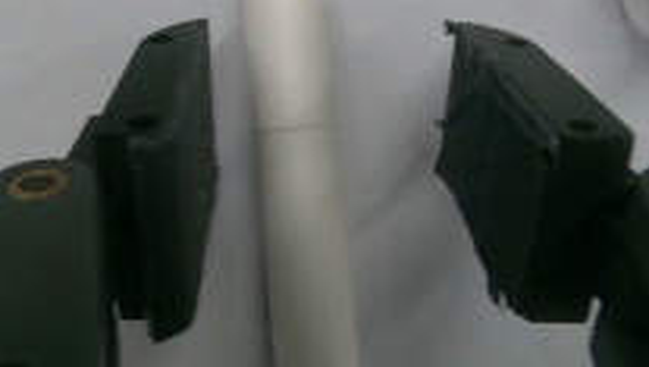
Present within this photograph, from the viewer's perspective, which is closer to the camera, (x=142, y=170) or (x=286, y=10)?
(x=142, y=170)

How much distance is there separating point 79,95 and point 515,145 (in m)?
0.07

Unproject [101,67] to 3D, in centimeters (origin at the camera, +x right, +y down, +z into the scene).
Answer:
(-3.5, -1.8, 10.5)

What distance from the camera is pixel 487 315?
0.366 ft

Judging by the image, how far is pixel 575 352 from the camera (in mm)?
113

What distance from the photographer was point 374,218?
0.11 metres

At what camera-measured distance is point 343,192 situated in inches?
4.31

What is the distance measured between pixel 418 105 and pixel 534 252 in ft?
0.14

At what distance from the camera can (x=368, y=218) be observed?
0.11m

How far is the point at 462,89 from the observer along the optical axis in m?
0.09

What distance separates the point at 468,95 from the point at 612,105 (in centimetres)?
3.6

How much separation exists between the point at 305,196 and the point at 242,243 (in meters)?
0.01

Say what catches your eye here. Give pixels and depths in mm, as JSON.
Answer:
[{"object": "white pen", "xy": [302, 239], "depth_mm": 100}]

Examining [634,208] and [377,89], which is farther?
[377,89]

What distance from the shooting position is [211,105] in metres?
0.10

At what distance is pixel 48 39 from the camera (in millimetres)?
105

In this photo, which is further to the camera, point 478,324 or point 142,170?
point 478,324

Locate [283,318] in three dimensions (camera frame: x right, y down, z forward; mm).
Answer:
(-6, 20, 101)
